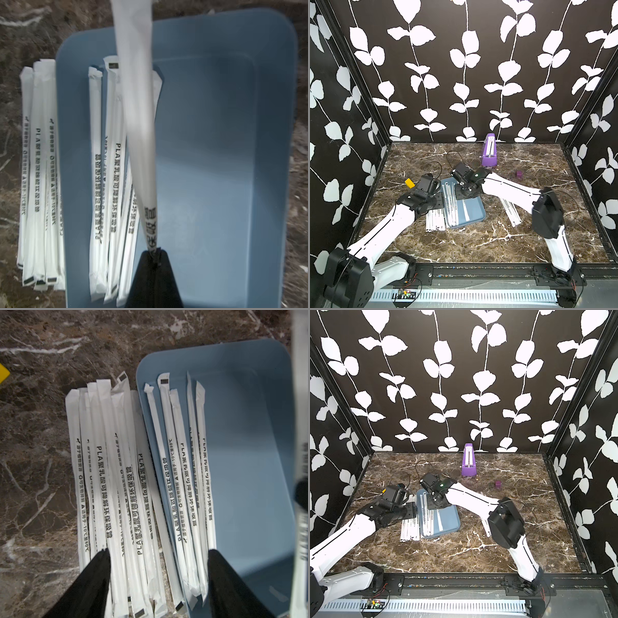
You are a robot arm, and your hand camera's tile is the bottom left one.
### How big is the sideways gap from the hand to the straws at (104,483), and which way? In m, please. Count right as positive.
-0.053

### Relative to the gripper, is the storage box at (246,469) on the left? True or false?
False.

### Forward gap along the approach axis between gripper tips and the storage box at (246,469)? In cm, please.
12.8

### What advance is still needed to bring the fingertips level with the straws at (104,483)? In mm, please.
91

